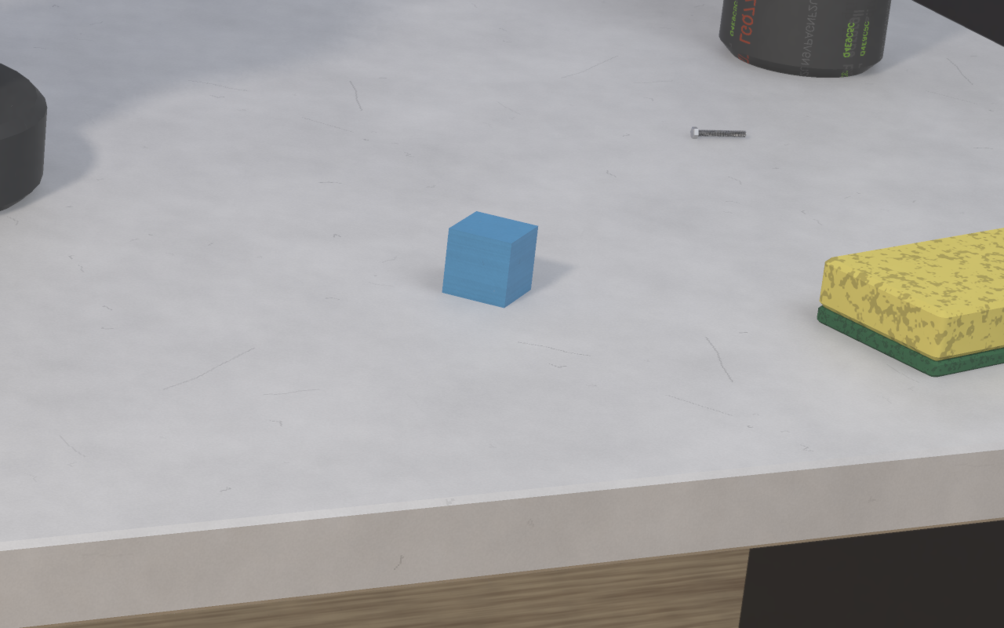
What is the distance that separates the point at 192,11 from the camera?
1588mm

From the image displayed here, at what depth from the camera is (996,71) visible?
5.376 ft

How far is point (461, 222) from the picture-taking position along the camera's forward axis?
126.3cm

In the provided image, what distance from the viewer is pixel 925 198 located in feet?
4.71

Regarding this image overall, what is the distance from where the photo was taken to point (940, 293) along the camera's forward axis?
1.25m

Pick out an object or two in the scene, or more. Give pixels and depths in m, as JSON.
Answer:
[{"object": "sponge", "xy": [922, 301], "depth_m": 1.235}]

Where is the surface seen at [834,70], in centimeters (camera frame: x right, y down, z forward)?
(15.4, -11.3, 159.0)

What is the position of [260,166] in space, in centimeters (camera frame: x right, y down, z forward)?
(-9.7, -5.9, 138.2)

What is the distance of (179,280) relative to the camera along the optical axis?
1247 millimetres

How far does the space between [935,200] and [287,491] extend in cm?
44.8

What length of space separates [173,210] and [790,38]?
38.0 centimetres

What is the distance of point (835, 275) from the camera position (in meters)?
1.27

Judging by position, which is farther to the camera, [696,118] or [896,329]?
[696,118]

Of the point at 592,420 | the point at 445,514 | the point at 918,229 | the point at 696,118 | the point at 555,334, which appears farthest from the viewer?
the point at 696,118

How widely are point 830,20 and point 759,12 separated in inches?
1.30

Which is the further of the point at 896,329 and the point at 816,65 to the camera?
the point at 816,65

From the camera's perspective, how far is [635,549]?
1125 millimetres

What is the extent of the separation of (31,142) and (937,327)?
0.35 m
